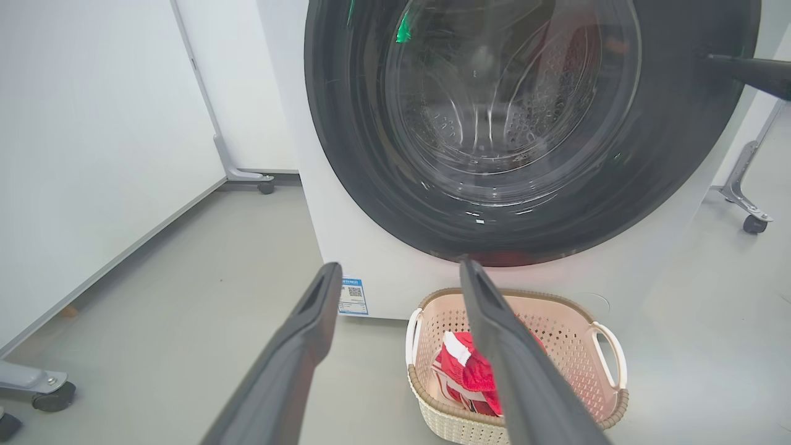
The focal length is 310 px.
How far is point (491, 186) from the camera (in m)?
0.432
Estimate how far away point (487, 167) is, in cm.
43.4
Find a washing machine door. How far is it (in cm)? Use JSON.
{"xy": [346, 136], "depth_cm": 37.6}
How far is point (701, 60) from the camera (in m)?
0.269
